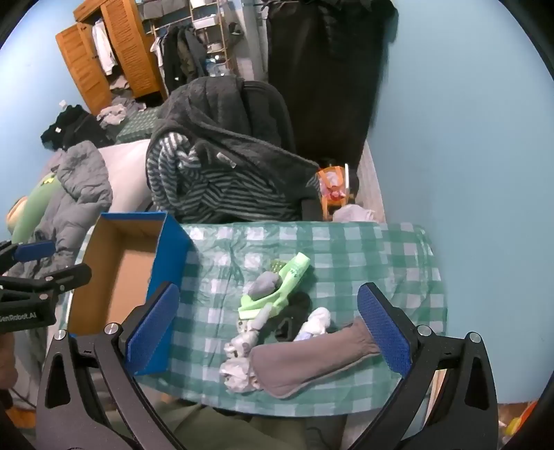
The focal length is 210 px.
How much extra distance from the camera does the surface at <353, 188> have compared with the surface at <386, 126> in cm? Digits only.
47.7

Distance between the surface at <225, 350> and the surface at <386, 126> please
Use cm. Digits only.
91.0

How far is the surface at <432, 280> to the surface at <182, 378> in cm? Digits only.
54.4

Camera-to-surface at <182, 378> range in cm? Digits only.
30.7

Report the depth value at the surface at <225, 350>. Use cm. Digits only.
30.3

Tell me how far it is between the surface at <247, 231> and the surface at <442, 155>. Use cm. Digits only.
49.7

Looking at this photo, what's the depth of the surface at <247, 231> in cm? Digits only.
46.1

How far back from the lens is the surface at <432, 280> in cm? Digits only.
34.4

